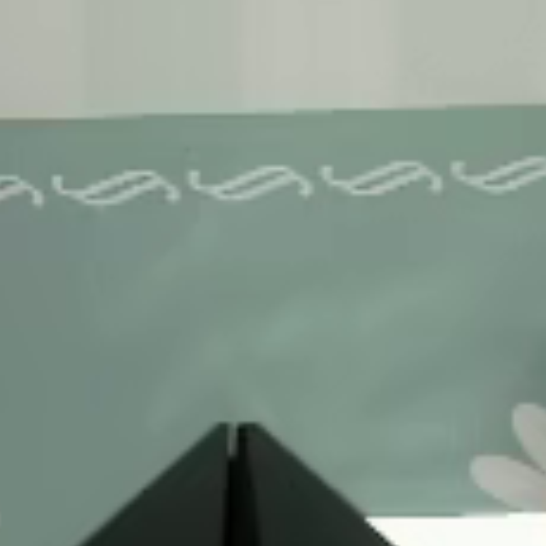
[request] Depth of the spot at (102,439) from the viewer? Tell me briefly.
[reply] Estimated at 32.5 cm.
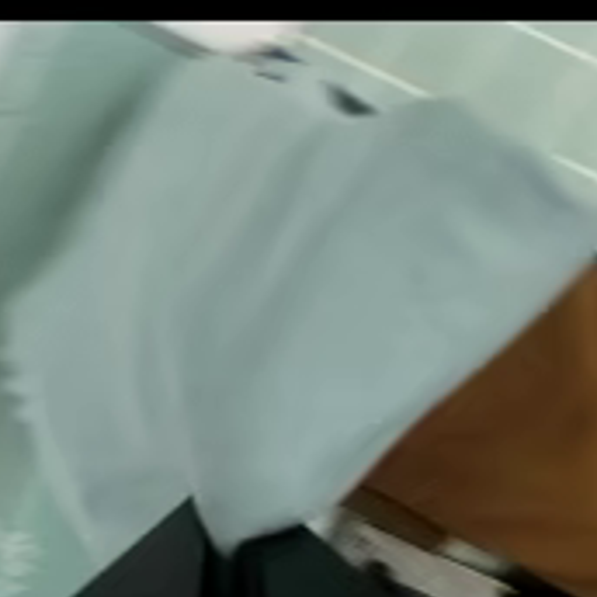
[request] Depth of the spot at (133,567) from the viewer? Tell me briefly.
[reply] Estimated at 13.8 cm.
